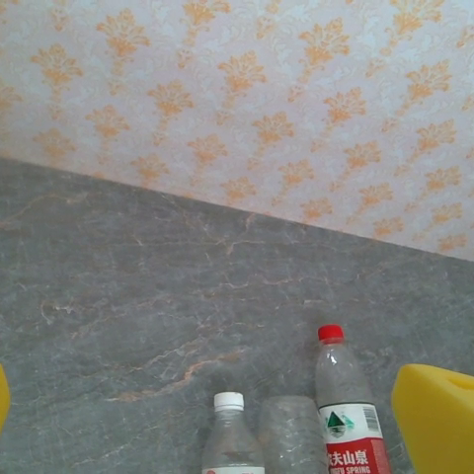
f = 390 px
Which way would a fan aimed from the white-capped bottle at (x=233, y=451) at the white-labelled bottle at (x=352, y=430) push the air, right or left as seen by the camera?
[A] right [B] left
Answer: A
Stitching this image onto the right end of a panorama, would the white-labelled bottle at (x=352, y=430) sit nearer the stitch line than the far edge?
[A] no [B] yes
Answer: A
